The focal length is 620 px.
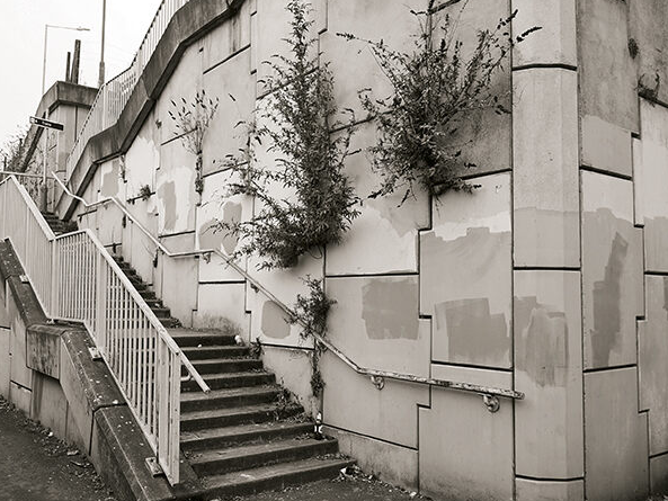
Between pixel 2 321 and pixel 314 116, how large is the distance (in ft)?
17.5

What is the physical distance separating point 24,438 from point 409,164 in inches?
191

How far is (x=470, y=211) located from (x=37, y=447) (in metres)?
4.73

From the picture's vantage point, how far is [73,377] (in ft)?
18.5

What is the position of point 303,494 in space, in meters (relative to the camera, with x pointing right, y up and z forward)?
(-0.24, -1.90, 4.81)

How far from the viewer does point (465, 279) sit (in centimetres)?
471

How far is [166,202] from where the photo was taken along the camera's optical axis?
884cm

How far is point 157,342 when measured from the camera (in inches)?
182

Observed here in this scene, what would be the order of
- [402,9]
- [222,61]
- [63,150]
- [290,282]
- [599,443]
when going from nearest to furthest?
[599,443], [402,9], [290,282], [222,61], [63,150]

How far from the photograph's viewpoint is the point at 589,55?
463 cm

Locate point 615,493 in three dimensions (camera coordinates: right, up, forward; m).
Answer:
(2.03, -1.75, 4.47)

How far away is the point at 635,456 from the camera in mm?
4690

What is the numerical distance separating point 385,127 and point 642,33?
230 centimetres

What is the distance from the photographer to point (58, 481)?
5078mm

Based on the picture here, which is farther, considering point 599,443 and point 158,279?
point 158,279

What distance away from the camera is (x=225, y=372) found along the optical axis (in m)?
6.50

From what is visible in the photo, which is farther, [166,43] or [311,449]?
[166,43]

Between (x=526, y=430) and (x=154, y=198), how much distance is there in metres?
6.64

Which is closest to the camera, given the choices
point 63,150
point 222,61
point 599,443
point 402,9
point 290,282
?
point 599,443

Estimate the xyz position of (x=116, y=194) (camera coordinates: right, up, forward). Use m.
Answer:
(-3.67, 0.95, 10.39)

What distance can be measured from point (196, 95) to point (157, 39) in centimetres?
256

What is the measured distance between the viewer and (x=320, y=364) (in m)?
6.00
